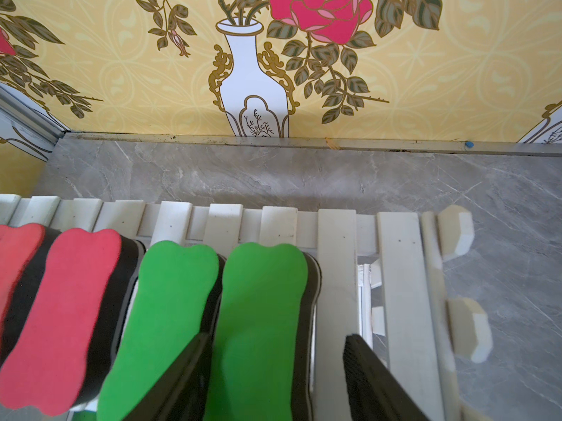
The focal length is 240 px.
Input: Please say if the red eraser at (57, 364) is on the left or right of the tool.
Output: Left
